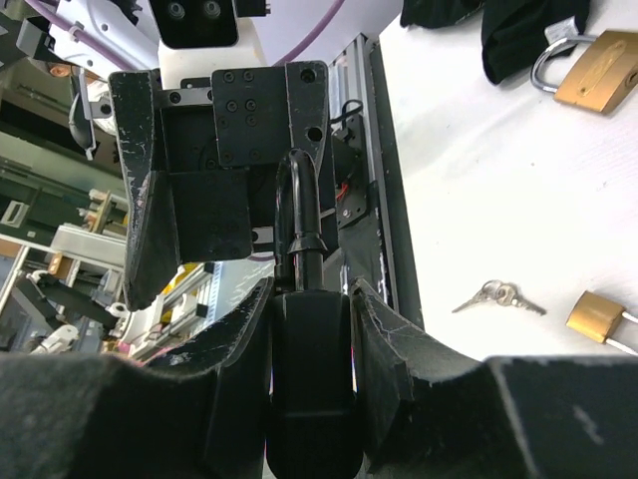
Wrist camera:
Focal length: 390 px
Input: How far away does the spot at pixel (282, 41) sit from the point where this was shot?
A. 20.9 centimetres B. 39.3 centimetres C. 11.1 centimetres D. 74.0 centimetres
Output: D. 74.0 centimetres
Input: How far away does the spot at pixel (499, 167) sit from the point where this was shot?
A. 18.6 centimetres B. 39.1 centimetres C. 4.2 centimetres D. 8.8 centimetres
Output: B. 39.1 centimetres
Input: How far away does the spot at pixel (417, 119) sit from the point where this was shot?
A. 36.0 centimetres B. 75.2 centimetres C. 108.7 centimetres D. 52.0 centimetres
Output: D. 52.0 centimetres
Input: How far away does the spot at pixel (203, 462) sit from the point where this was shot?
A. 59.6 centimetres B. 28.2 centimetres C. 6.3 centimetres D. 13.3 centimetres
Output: C. 6.3 centimetres
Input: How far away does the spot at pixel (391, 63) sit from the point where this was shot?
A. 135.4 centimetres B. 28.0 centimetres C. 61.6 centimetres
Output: C. 61.6 centimetres
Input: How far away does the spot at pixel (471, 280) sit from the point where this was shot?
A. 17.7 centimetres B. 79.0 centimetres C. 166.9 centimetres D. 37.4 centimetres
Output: D. 37.4 centimetres
